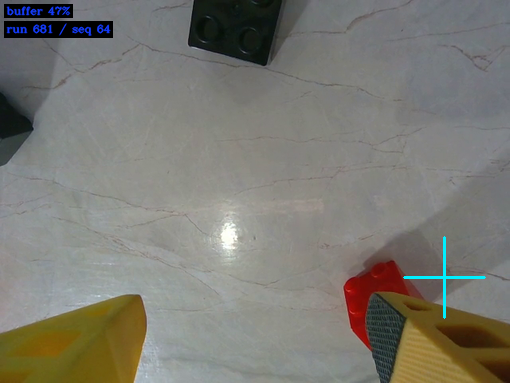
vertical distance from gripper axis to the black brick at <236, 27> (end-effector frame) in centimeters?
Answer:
Up by 7.6 centimeters.
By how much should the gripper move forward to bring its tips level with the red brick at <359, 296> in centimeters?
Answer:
5.1 centimeters.
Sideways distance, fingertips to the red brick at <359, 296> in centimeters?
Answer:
Right by 5.3 centimeters.
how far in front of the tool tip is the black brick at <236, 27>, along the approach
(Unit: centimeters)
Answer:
6.0 centimeters.
